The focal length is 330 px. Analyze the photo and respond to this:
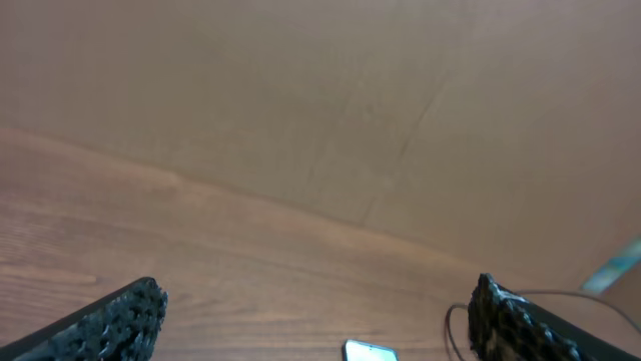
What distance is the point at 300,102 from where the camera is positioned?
558 millimetres

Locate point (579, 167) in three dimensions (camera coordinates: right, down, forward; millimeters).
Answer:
(548, -28, 683)

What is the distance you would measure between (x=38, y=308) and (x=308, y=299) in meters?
0.302

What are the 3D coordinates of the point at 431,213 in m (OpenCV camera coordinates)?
(0.237, 0.069, 0.702)

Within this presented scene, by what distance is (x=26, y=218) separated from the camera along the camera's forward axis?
0.392 m

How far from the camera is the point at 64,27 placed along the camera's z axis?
47.1 centimetres

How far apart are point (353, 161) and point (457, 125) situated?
20.6 cm

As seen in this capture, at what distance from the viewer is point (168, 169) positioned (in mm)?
586

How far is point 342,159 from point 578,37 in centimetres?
45.4

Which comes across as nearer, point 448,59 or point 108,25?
point 108,25

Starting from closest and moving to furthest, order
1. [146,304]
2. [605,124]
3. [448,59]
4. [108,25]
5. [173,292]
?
[146,304]
[173,292]
[108,25]
[448,59]
[605,124]

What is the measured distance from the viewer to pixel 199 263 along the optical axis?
1.448 ft

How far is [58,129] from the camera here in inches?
21.07

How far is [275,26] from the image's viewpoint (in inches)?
19.61

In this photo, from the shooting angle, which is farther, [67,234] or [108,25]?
[108,25]

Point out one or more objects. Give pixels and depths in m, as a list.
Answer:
- brown cardboard wall (299, 90): 0.549 m

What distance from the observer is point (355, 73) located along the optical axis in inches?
21.44

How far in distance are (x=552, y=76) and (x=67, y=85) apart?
81.9 centimetres
